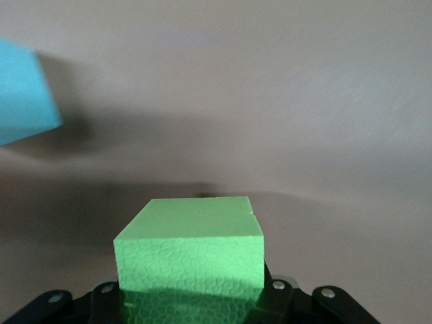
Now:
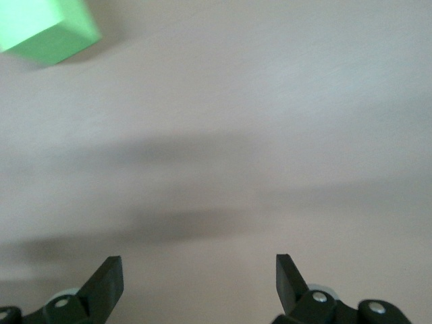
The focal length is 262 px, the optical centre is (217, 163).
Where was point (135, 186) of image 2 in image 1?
[358, 176]
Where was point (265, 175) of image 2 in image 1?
out of view
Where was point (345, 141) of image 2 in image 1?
out of view
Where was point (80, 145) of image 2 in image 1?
[301, 93]
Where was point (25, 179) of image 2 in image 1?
[192, 120]
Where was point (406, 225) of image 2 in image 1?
out of view
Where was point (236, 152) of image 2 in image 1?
out of view
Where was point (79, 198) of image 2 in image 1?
[267, 172]
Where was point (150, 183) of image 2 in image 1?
[382, 178]
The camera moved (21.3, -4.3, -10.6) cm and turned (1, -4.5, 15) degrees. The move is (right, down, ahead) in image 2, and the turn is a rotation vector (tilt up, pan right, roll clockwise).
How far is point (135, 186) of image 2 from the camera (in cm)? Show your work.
Same point in image 1: (358, 176)
Lens distortion: small
Corrected for the turn = (358, 176) rotated by (-1, 4.5, -15) degrees = (385, 140)
Shift in x = 385 - 135 = 250 px
Pixels from centre = 385 - 217 = 168 px
Depth = (focal length * move right - pixels from centre * move ahead) / shift = (262 * 21.3 - 168 * (-10.6)) / 250 = (5580.6 - (-1780.8)) / 250 = 7361.4 / 250 = 29.4 cm
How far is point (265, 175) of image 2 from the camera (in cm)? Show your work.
Same point in image 1: out of view, so can't triangulate
Estimated depth ~ 28.0 cm
